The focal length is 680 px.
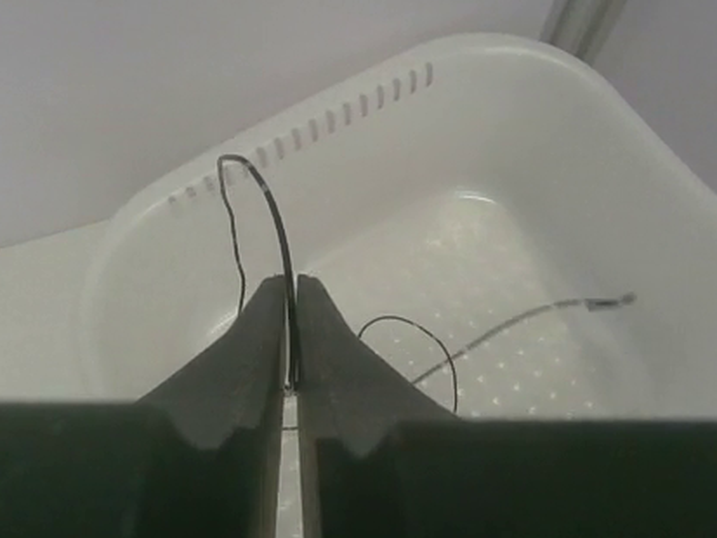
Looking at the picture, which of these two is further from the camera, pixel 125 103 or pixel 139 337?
pixel 125 103

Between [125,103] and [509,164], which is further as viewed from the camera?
[509,164]

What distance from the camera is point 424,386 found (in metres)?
0.514

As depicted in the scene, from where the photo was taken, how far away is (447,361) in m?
0.524

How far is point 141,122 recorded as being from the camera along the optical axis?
0.456m

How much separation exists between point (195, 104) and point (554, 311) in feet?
1.038

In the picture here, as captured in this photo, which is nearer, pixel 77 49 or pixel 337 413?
pixel 337 413

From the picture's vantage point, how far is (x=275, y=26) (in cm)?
41.8

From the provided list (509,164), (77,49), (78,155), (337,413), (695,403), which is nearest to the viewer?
(337,413)

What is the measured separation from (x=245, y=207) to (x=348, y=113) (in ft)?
0.304

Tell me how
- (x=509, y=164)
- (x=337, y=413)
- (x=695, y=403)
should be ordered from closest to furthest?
(x=337, y=413)
(x=695, y=403)
(x=509, y=164)

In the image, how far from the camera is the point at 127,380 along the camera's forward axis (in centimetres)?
36.3

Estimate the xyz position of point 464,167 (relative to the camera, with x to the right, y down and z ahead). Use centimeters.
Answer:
(8.4, -8.3, 55.2)

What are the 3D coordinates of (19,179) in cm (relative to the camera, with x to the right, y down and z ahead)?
(-24.8, -6.5, 46.5)

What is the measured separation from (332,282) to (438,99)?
0.164 metres

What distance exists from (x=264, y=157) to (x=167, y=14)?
104 millimetres

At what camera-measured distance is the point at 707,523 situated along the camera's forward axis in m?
0.032

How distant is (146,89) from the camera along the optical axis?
0.428m

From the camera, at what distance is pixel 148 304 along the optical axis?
40.4 cm

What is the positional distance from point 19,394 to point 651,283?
460 mm

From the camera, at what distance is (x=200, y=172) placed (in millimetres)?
405

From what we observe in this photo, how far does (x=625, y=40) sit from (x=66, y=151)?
1.311 feet

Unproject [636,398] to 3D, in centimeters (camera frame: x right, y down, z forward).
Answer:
(19.3, 9.0, 49.8)
